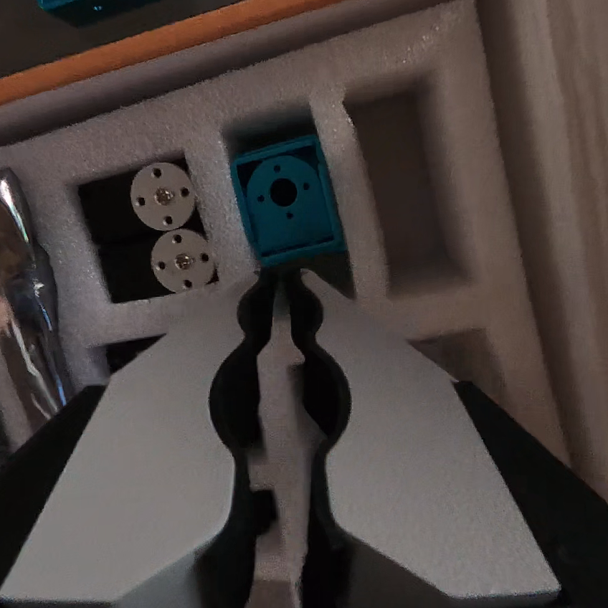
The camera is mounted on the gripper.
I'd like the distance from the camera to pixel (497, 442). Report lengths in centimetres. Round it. 8 cm.
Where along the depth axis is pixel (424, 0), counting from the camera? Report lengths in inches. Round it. I'd estimate 6 in.
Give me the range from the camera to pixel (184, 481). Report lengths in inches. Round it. About 3 in.
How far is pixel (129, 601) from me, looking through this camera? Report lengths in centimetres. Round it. Its depth is about 6 cm.
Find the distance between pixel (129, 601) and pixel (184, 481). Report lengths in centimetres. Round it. Just about 2 cm.
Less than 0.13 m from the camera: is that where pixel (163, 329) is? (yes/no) No.
